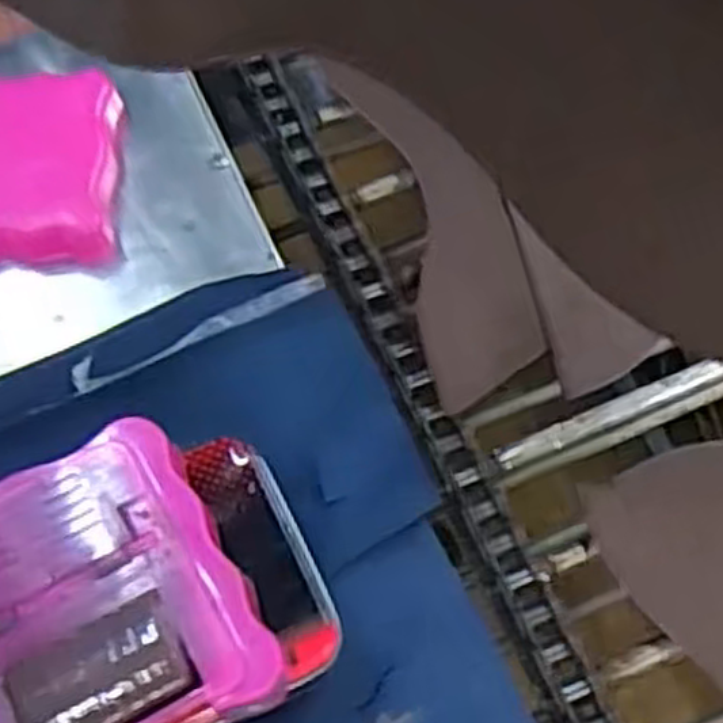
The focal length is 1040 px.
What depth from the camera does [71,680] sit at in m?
0.333

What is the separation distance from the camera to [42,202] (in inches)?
21.04

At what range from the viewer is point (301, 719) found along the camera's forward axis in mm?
447

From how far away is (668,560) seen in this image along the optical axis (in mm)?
500

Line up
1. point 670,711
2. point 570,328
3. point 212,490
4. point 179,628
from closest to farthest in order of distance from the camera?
point 179,628
point 212,490
point 670,711
point 570,328

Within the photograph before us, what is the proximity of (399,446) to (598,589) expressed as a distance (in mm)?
120

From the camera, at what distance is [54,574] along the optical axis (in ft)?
1.127

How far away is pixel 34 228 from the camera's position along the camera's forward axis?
0.535 m

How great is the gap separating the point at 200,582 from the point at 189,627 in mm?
15

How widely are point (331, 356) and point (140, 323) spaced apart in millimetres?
98

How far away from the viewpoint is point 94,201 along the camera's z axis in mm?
530

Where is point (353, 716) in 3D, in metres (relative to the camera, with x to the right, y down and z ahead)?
(-0.004, 0.156, 0.448)

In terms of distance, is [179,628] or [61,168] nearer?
[179,628]

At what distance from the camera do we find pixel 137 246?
55.4 centimetres

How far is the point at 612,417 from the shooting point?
1.752ft

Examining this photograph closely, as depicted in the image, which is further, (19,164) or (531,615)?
(19,164)

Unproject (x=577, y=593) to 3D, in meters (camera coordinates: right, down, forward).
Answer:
(0.104, 0.112, 0.497)

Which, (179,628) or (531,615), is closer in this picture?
(179,628)

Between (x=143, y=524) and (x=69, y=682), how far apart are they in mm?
56

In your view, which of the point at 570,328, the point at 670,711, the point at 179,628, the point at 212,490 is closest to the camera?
the point at 179,628

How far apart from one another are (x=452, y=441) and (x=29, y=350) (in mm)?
217

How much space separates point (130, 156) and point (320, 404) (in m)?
0.185

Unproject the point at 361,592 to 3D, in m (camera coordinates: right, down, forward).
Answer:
(0.000, 0.104, 0.465)
